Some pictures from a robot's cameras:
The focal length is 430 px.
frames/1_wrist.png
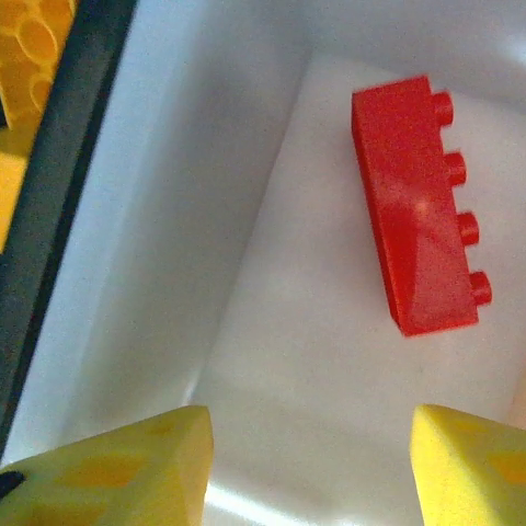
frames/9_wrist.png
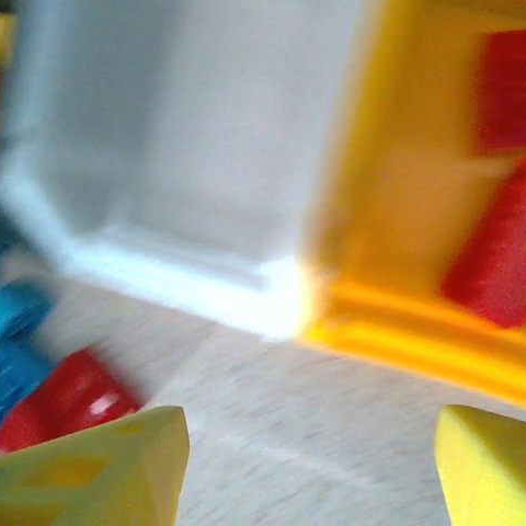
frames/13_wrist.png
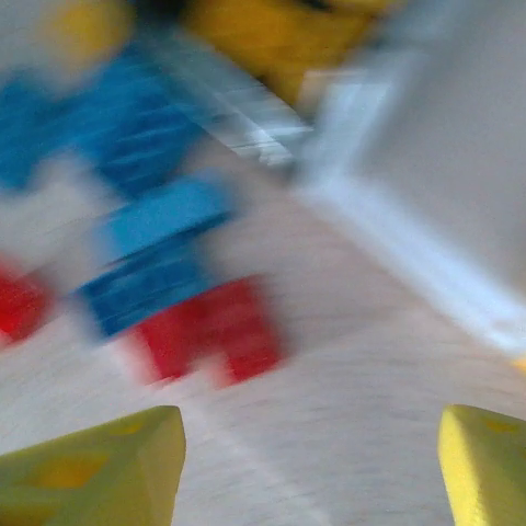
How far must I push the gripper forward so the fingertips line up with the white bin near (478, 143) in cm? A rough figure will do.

15 cm.

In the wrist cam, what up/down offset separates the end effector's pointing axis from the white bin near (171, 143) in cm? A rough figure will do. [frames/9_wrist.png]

3 cm up.

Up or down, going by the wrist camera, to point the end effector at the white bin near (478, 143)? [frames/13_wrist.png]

Up.

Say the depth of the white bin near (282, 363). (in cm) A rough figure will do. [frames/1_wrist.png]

14 cm.

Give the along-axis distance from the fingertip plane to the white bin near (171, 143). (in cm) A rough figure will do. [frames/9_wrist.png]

17 cm.

